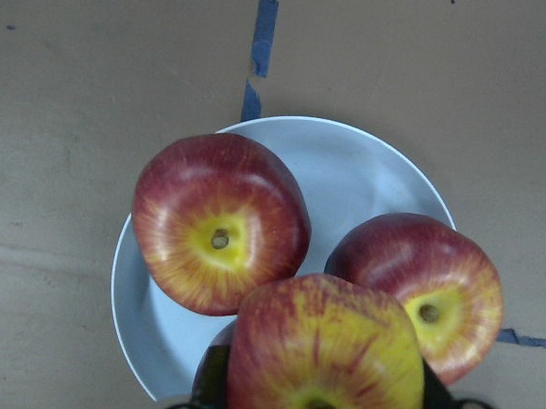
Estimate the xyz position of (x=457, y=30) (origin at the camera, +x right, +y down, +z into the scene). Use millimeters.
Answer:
(97, -91, 229)

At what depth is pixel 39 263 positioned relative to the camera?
23.9 cm

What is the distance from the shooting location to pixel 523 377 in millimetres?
258

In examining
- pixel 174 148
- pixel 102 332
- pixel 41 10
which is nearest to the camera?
pixel 174 148

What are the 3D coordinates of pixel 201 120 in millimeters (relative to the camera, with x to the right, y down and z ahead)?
(-37, -44, 231)

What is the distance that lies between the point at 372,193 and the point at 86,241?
15.7 centimetres

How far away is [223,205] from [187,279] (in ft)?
0.106

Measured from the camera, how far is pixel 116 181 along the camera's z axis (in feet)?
0.769

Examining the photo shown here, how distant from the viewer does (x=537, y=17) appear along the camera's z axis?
0.751ft

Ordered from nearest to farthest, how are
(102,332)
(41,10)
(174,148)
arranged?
1. (174,148)
2. (41,10)
3. (102,332)

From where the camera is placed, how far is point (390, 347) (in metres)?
0.124

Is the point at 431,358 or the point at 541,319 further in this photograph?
the point at 541,319

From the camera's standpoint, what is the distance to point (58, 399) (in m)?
0.250

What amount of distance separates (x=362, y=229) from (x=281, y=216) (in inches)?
1.91

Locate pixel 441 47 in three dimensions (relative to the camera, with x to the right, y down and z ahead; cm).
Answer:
(8.8, -8.2, 23.0)

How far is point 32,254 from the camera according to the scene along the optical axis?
238 mm

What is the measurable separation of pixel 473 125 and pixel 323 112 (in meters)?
0.082

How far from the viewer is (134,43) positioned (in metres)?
0.225

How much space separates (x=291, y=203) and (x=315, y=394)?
7.4cm

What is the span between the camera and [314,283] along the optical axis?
5.42 inches

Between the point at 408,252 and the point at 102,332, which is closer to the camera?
the point at 408,252

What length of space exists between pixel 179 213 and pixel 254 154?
0.038 metres

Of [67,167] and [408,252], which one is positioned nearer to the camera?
[408,252]
